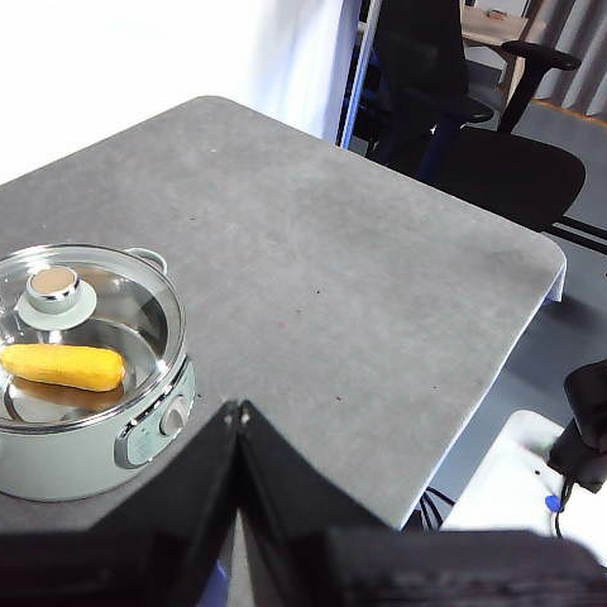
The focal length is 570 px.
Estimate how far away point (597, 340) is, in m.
1.927
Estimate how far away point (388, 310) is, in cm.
79.0
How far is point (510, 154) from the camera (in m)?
1.798
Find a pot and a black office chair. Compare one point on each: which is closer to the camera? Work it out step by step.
Pot: pixel (65, 436), depth ≈ 47.5 cm
Black office chair: pixel (493, 141), depth ≈ 185.1 cm
Comparison: 47.5 < 185.1
Closer to the camera: pot
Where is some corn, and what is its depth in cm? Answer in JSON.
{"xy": [61, 367], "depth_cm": 59.3}
